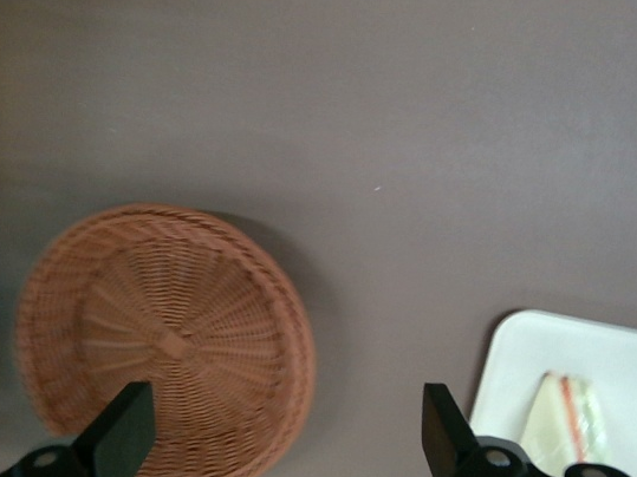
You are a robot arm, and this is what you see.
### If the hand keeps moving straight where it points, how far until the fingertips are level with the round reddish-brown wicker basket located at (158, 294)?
29.3cm

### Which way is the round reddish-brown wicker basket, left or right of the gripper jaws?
left

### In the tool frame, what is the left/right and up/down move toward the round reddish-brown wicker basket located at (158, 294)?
15.4cm to the left; 5.1cm down

